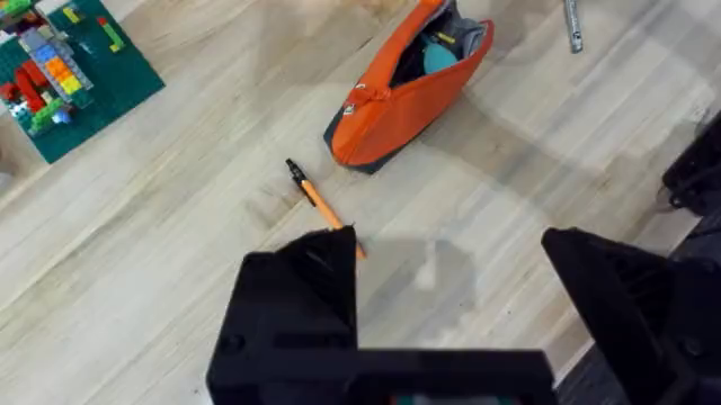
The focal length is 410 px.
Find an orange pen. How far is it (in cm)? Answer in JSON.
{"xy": [299, 176], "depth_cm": 47.9}
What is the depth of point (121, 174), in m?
0.479
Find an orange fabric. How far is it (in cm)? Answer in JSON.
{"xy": [397, 111], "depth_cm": 42.6}
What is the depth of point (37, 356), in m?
0.445
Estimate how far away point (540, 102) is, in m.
0.517
